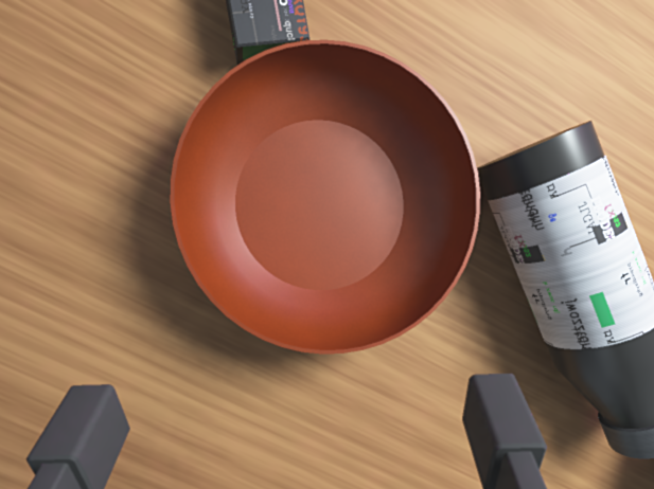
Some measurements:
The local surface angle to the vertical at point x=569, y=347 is 19°.
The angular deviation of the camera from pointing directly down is 10°.
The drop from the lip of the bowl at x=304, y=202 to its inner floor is 1.2 in.
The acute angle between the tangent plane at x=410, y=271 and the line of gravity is 51°.
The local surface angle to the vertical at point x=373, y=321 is 34°.
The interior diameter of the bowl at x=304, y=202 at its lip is 4.6 in.
